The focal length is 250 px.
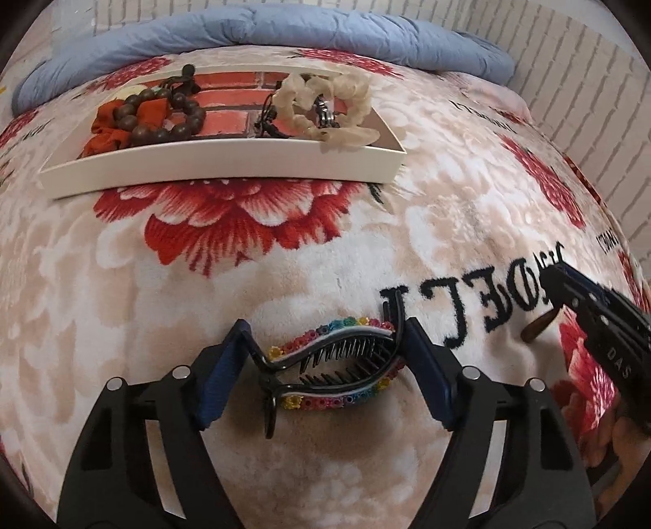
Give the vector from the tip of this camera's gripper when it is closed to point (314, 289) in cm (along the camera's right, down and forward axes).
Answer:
(-0.6, -1.8, 0.5)

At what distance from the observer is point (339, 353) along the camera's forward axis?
4.33 inches

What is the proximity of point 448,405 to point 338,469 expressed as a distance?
0.060m

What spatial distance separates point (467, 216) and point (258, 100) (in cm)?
26.9

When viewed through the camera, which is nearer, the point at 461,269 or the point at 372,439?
the point at 372,439

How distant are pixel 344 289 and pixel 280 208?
70mm

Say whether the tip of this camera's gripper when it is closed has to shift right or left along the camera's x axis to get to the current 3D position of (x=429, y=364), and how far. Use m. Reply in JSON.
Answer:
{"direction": "right", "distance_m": 0.038}

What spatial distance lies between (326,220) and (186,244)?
91mm

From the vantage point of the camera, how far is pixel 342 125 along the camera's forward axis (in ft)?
0.530

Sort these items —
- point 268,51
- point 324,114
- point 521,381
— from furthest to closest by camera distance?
1. point 268,51
2. point 324,114
3. point 521,381

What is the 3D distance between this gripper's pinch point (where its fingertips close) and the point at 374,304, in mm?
30

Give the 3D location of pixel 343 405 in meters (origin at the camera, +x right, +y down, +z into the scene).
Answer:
(0.008, 0.064, 0.097)

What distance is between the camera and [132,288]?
0.111 metres

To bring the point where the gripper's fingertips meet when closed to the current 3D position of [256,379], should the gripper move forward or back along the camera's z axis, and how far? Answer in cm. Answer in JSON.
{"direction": "back", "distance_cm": 2.8}

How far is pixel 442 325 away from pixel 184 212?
17.9 centimetres

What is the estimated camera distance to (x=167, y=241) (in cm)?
13.2

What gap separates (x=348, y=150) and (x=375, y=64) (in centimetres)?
57.7

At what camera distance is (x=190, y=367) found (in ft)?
0.239

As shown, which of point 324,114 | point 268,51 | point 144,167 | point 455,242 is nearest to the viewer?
point 144,167

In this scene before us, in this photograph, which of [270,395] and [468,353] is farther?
[468,353]

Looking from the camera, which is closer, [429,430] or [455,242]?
[429,430]

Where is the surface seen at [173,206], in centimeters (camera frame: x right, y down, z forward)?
(-10.6, -3.7, 14.9)

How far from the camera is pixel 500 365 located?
123 millimetres

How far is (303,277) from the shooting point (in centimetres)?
13.9

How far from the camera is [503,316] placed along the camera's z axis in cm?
14.5

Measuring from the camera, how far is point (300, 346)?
102 millimetres

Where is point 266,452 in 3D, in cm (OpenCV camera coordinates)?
(-2.5, 8.3, 8.3)
